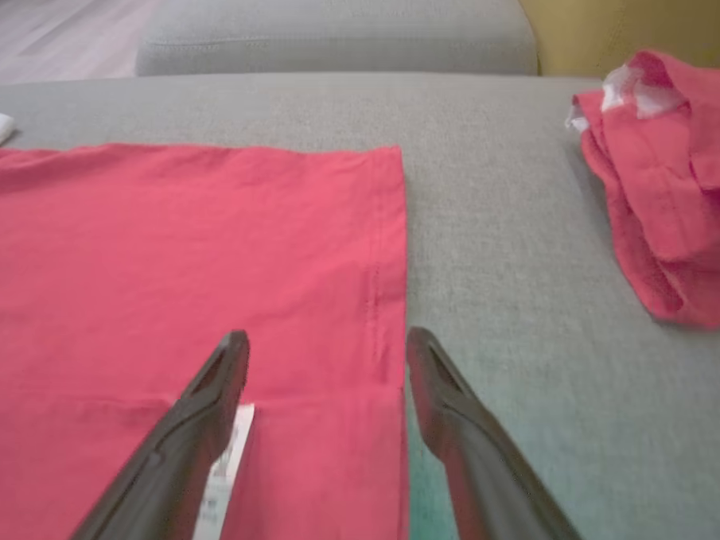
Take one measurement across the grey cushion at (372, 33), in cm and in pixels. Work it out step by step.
True size: about 51.5 cm
Endpoints: (144, 33), (531, 33)
Size in the image = 531 - 144 = 387 px
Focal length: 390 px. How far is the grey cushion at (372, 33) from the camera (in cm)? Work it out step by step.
Distance from the camera = focal length * true size / size in the image = 390 * 51.5 / 387 = 51.9 cm
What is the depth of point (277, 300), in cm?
17.3
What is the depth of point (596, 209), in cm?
20.3
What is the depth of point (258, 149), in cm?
23.1
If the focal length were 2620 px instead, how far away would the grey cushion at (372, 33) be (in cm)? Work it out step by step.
Distance from the camera = focal length * true size / size in the image = 2620 * 51.5 / 387 = 348.7 cm
